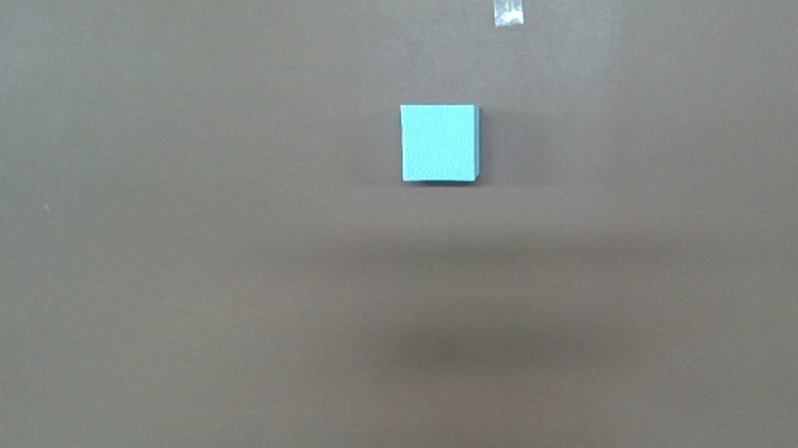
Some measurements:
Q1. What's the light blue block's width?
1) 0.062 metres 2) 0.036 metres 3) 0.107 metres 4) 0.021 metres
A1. 1)

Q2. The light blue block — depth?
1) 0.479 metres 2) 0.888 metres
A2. 1)

